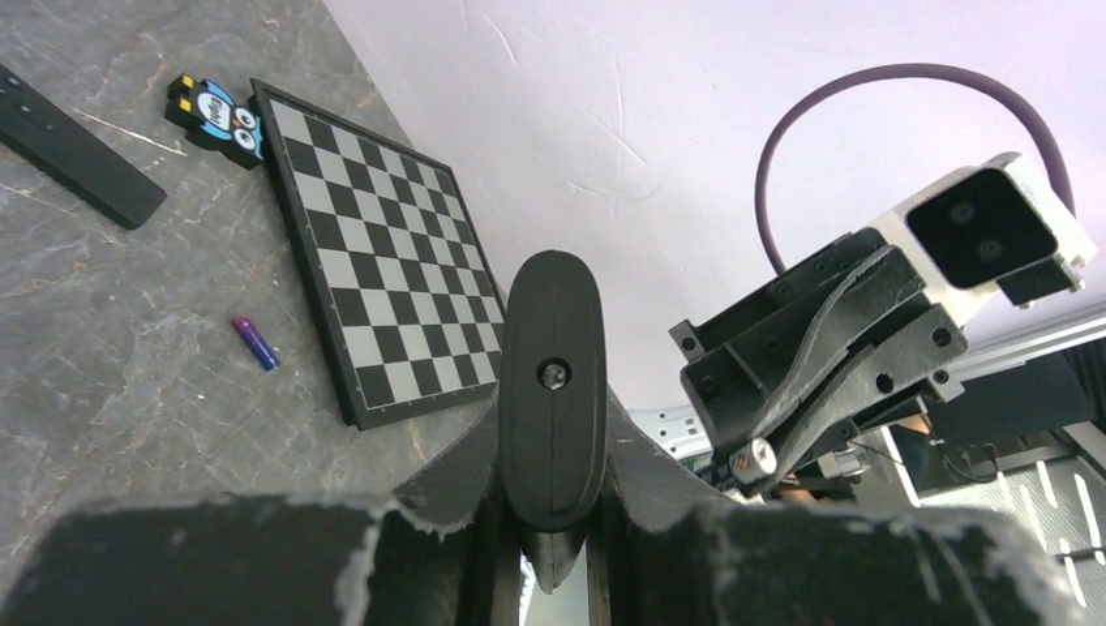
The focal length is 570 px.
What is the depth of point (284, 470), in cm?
38.6
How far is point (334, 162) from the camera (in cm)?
53.4
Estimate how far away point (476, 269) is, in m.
0.711
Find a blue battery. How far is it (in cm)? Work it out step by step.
Pixel: (257, 344)
Opposite edges: (235, 317), (275, 367)
Size in the image = √((275 - 235)² + (367 - 317)²) = 64 px
True size ≈ 4.4 cm
Distance from the camera = focal length × true size / size in the image = 570 × 4.4 / 64 = 39.2 cm
